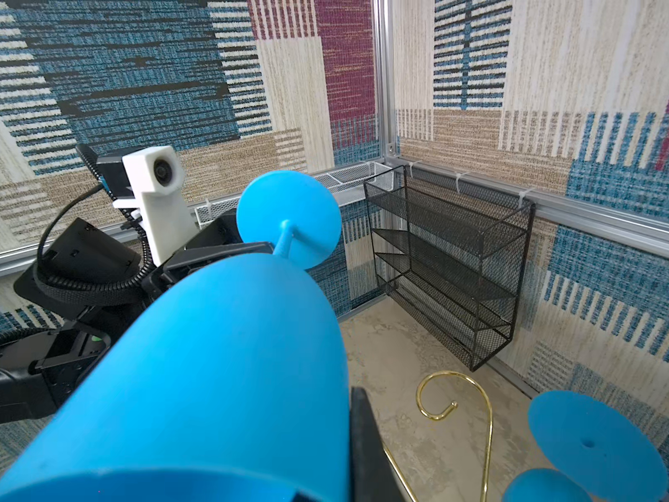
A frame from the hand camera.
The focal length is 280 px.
depth to the point at column 273, row 234 = 8 inches.
true distance the point at column 44, row 270 to the point at column 38, row 141 = 15 inches.
foreground pick, the point at column 297, row 205 vs the point at column 579, row 38 = The point at column 297, row 205.
the point at column 217, row 67 camera depth = 21 inches.
the point at column 44, row 270 compared to the point at column 38, row 141, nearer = The point at column 44, row 270.
the point at column 569, row 157 depth (from camera) = 16 inches.
point-to-point distance the point at column 297, row 205–the point at column 579, row 38 = 17 inches.
